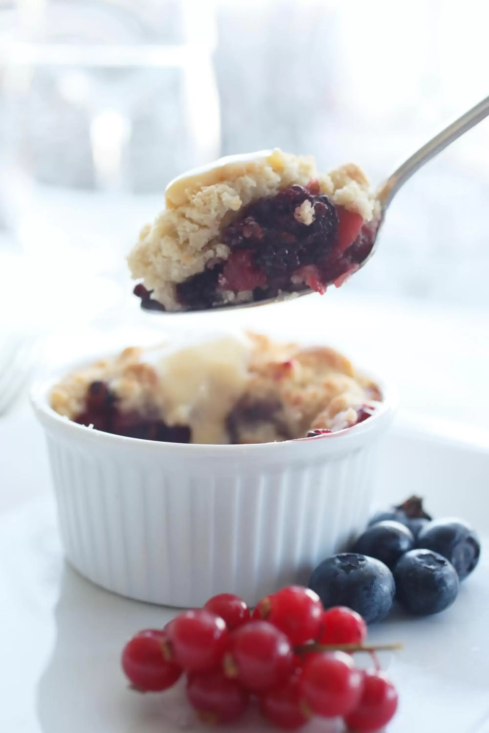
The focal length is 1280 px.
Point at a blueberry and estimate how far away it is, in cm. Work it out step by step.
Position in the image: (355, 585)
Endpoints: (314, 570), (393, 598)
Span in pixels = √((393 − 314)² + (598 − 570)²) = 84 px
Physical span ≈ 1.8 cm
Depth = focal length × physical span ÷ span in pixels = 1280 × 1.8 ÷ 84 = 27.4 cm
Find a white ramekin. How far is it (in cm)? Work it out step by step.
Position in the image: (207, 507)
Endpoints: (58, 510), (369, 501)
Span in pixels = √((369 − 58)² + (510 − 501)²) = 311 px
Physical span ≈ 7.2 cm
Depth = focal length × physical span ÷ span in pixels = 1280 × 7.2 ÷ 311 = 29.6 cm
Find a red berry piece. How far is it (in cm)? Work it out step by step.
Position in the image: (259, 656)
Endpoints: (241, 626), (276, 686)
Span in pixels = √((276 − 241)² + (686 − 626)²) = 69 px
Physical span ≈ 1.3 cm
Depth = focal length × physical span ÷ span in pixels = 1280 × 1.3 ÷ 69 = 24.1 cm
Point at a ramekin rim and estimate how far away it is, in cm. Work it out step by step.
Position in the image: (191, 447)
Endpoints: (36, 412), (391, 412)
Span in pixels = 391 − 36 = 355 px
Physical span ≈ 8.4 cm
Depth = focal length × physical span ÷ span in pixels = 1280 × 8.4 ÷ 355 = 30.3 cm
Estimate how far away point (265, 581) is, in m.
0.299
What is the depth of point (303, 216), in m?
0.293
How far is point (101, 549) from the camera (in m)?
0.303
